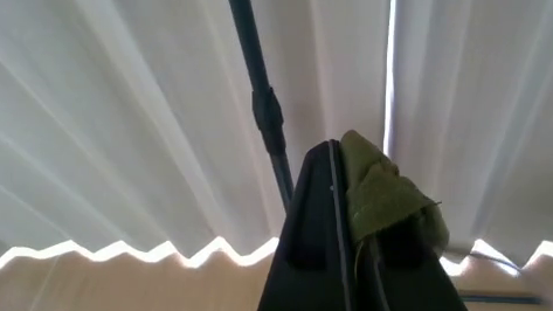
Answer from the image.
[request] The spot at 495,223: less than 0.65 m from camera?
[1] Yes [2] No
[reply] 2
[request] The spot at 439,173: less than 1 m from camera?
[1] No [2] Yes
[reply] 2
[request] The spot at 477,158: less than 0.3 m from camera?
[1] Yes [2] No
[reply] 2
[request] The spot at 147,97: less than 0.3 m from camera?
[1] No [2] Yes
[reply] 1
